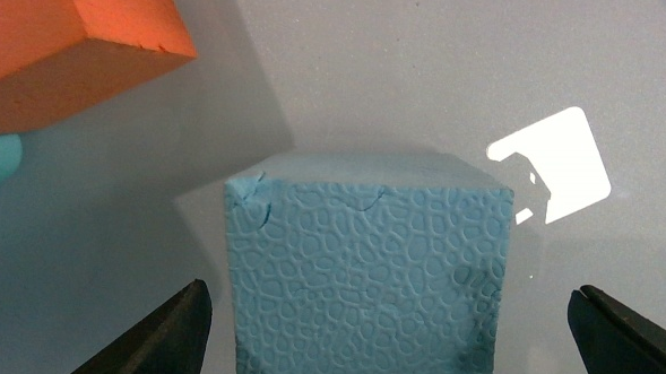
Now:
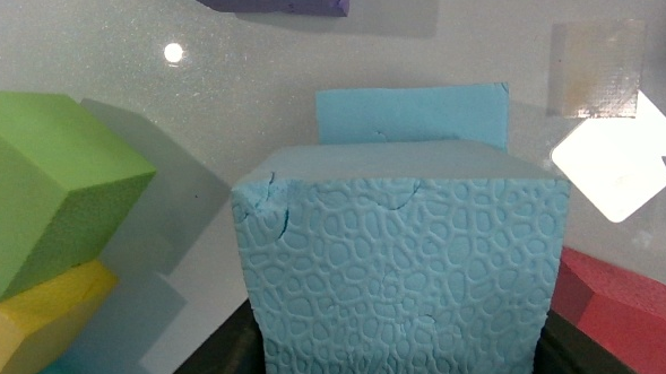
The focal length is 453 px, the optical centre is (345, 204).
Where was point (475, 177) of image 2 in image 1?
moved
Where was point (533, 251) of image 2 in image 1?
moved
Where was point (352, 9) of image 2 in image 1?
out of view
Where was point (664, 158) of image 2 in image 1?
out of view
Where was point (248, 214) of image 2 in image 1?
moved
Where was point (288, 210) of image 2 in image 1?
moved
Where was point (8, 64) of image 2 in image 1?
out of view
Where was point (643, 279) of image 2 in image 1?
out of view
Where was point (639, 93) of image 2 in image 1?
out of view
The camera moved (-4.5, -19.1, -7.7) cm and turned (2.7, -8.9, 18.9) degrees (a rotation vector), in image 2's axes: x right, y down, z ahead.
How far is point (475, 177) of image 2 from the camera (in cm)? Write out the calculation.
Match in image 1: it moved, so can't triangulate
Depth ≈ 7.6 cm
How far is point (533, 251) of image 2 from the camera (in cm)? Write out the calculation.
Match in image 1: it moved, so can't triangulate
Depth ≈ 7.7 cm
